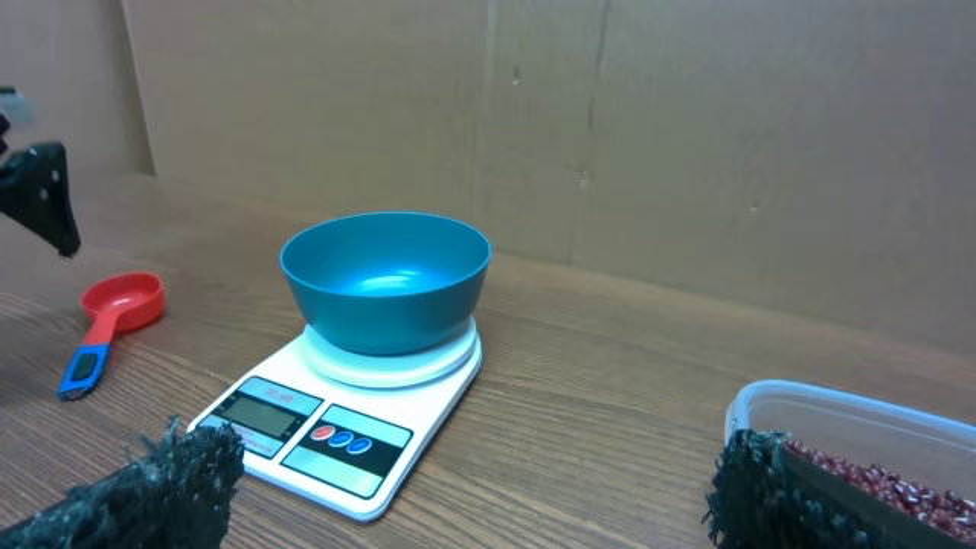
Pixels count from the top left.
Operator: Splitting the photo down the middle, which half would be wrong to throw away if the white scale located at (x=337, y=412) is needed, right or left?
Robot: Left
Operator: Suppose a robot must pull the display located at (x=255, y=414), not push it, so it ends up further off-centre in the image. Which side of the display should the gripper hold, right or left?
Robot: Left
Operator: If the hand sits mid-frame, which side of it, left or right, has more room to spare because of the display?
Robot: Right
